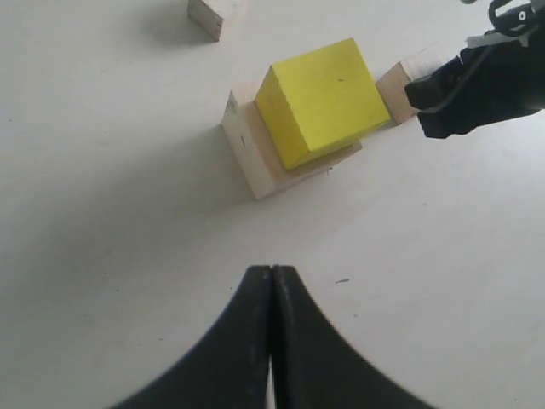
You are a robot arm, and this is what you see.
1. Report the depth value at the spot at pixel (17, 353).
Approximately 32.1 cm.
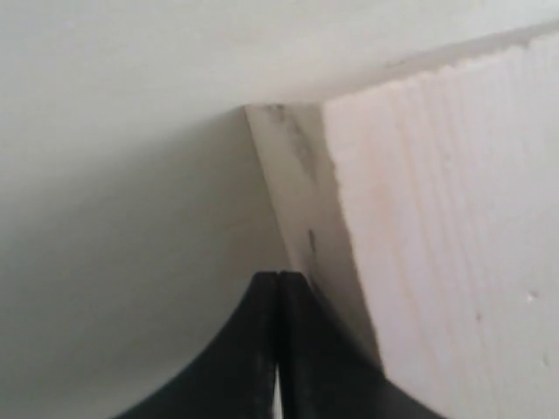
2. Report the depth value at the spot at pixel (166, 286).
Approximately 14.2 cm.
